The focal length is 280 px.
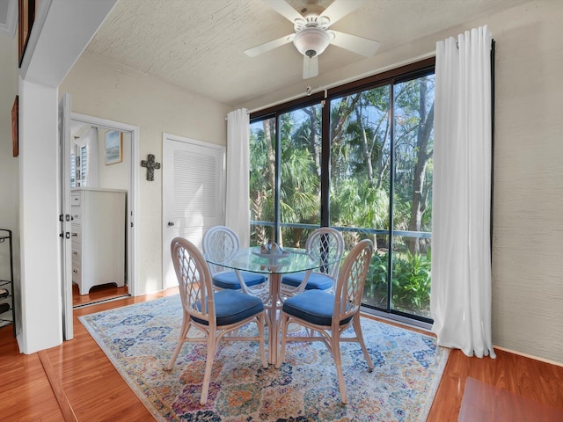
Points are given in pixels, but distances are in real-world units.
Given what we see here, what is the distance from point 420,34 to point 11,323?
4566 mm

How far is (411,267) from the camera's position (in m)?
2.76

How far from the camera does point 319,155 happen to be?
3.38 m

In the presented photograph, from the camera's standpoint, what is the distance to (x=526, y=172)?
2109 mm

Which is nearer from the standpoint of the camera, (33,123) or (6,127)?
(33,123)

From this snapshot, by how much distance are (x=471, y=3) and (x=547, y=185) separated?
1487mm

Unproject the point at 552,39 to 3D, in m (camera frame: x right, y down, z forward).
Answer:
(1.96, -1.24, 2.01)

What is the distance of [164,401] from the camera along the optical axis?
1589 millimetres

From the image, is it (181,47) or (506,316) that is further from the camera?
(181,47)

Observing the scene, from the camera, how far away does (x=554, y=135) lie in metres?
2.01

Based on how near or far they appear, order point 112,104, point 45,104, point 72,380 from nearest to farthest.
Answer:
1. point 72,380
2. point 45,104
3. point 112,104

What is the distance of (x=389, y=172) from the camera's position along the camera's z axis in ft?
9.34

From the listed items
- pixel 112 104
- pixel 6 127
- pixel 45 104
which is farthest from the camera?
pixel 112 104

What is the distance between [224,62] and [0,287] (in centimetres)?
306

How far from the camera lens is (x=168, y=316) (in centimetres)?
278

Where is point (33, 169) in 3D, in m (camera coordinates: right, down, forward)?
(-1.84, -0.31, 2.07)

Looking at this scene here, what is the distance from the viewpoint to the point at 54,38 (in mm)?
1517

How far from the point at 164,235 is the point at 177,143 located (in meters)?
1.23

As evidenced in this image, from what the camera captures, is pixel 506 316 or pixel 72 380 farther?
pixel 506 316

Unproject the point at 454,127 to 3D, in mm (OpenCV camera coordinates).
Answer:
(1427, -686, 2301)

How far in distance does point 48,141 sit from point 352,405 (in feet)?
9.11

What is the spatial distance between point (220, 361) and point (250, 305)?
513 mm

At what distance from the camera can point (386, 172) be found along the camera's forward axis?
2873 millimetres
